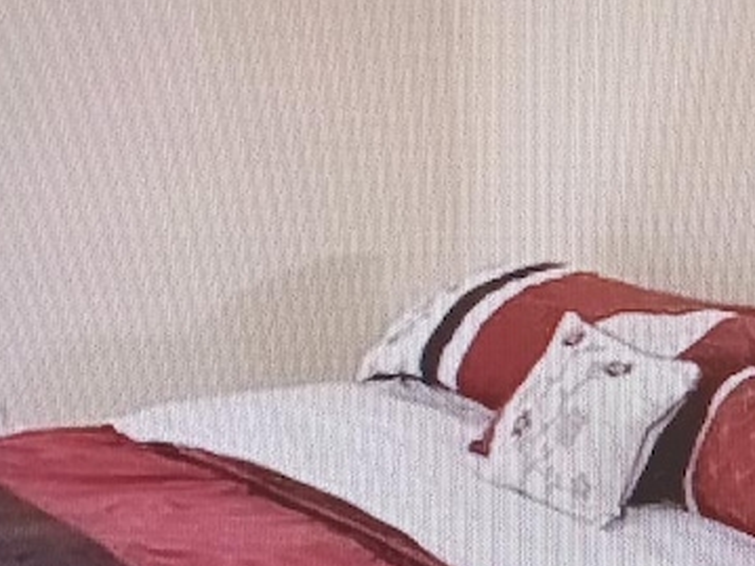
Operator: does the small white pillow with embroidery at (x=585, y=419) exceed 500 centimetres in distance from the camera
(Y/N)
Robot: N
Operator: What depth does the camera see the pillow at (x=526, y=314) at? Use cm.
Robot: ~269.2 centimetres
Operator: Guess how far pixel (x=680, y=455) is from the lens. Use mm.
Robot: ~2791 millimetres
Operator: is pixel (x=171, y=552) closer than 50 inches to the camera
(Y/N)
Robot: N
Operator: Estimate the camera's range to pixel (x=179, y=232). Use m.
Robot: ~1.883 metres
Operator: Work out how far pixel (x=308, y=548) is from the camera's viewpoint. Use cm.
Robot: ~250.4 centimetres
